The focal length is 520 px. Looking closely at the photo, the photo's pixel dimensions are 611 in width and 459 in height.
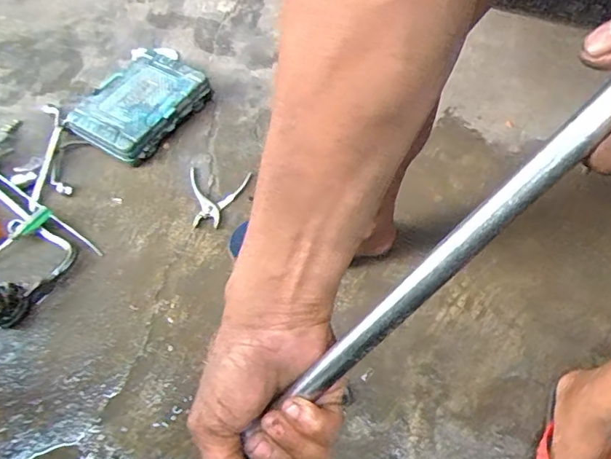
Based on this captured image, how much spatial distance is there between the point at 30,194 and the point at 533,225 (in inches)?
35.48

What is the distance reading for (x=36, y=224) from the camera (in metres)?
0.88

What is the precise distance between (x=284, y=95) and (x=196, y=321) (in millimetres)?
617

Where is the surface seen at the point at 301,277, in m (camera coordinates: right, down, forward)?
(-0.002, 0.027, 0.294)

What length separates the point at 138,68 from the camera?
1042 millimetres

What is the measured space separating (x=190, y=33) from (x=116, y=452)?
872mm

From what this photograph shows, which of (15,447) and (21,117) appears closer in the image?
(15,447)

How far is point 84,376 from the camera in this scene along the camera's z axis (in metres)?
0.78

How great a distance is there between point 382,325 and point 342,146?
0.309ft

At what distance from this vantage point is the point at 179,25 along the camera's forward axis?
1.18m

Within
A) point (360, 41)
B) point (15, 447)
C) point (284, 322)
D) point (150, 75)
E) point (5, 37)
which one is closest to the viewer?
point (360, 41)

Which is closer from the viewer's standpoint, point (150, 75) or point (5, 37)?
point (150, 75)

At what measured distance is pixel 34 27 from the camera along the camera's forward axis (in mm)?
1163

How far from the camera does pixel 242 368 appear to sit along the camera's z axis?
0.29 meters

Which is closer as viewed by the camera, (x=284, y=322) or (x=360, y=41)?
(x=360, y=41)

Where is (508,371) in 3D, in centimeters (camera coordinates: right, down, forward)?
(29.6, 20.7, 74.4)

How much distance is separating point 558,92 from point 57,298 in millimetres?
992

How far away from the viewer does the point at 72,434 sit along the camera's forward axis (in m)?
0.73

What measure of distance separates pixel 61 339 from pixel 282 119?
68.9cm

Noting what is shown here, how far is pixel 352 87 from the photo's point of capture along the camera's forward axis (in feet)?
0.81

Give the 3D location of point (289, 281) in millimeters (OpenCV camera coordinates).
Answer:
(-9, 30, 294)

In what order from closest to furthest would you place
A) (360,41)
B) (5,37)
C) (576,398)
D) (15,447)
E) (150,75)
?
(360,41)
(576,398)
(15,447)
(150,75)
(5,37)

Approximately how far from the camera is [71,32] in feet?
3.80
